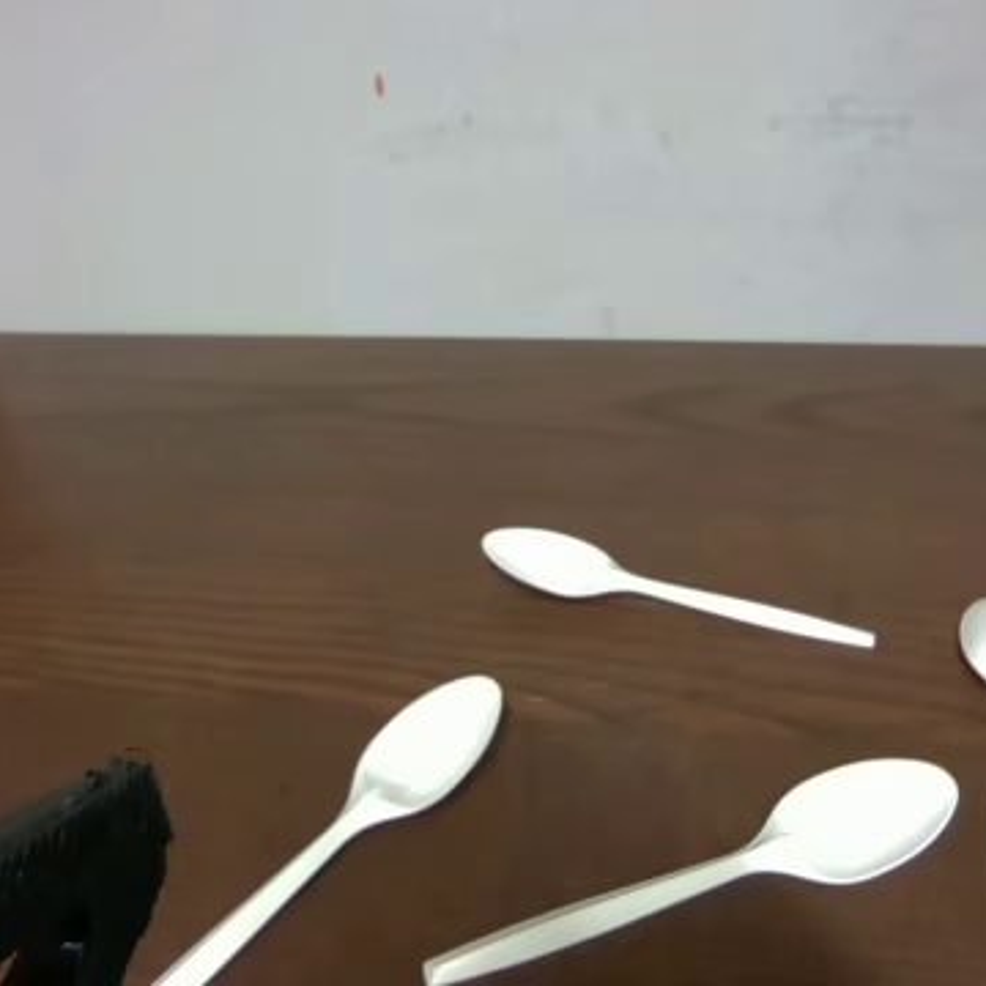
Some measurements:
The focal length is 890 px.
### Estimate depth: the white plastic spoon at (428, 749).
About 304 mm.

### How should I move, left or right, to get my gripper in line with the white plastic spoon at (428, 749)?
Left.

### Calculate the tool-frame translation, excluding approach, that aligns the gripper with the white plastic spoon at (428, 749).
48 mm to the left / 140 mm down.

